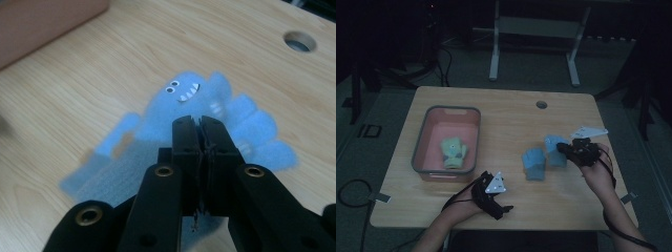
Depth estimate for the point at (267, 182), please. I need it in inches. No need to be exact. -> 3 inches
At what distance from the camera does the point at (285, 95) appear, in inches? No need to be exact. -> 11 inches
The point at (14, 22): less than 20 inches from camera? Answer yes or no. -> Yes
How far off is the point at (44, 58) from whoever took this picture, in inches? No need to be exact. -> 12 inches
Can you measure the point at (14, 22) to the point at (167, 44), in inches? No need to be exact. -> 7 inches
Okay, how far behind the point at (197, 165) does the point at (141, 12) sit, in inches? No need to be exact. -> 11 inches
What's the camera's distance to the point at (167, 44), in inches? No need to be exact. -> 13 inches
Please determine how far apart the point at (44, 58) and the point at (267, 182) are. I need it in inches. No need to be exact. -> 13 inches
